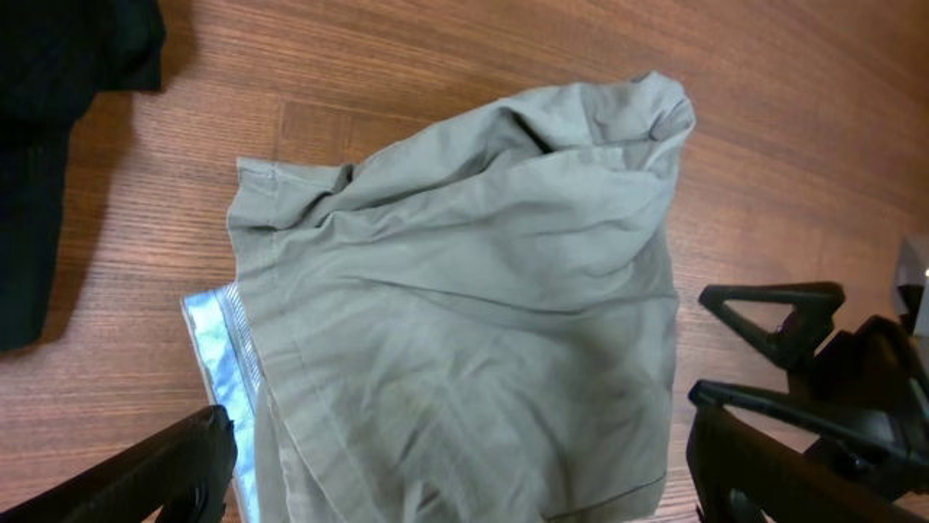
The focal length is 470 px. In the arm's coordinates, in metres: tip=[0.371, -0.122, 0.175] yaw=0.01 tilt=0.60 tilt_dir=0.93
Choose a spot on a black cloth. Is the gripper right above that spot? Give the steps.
Black cloth: pixel (82, 44)
Where the gripper would land: (339, 324)
Offset right in the image ~ -0.110 m
Offset up in the image ~ 0.123 m
Image right, in the arm's axes = (cos(yaw), sin(yaw)) = (cos(0.01), sin(0.01)) = (1.000, 0.010)
Image up, in the arm's axes = (-sin(yaw), cos(yaw)) = (-0.010, 1.000)
Move = offset right * image right + offset up * image up = -0.110 * (1.000, 0.010) + 0.123 * (-0.010, 1.000) = (-0.111, 0.122) m
Target = tip + move = (0.371, -0.122) + (-0.111, 0.122) = (0.260, 0.000) m
Distance to move = sqrt((-0.111)**2 + 0.122**2) = 0.165 m
Lined up (within 0.02 m)? 0.165 >= 0.02, so no
